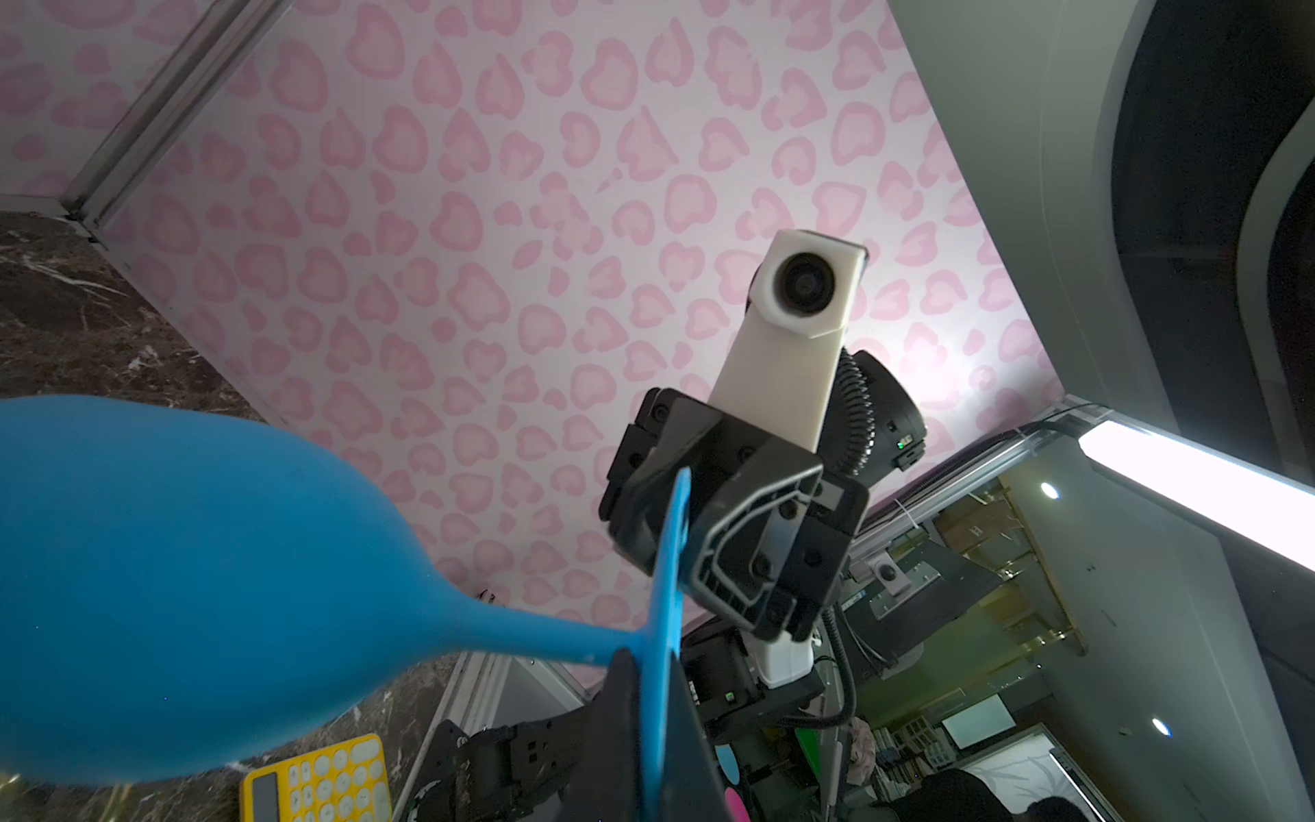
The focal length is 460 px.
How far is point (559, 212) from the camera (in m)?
0.618
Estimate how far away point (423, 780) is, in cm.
52.7
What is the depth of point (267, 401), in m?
0.693
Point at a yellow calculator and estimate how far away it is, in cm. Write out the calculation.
Pixel: (326, 786)
Opposite edges: (245, 777), (386, 777)
Span in the image = 386 - 245 = 141 px
Actual span ≈ 13.3 cm
Distance = focal length × actual span / span in the image = 460 × 13.3 / 141 = 43.4 cm
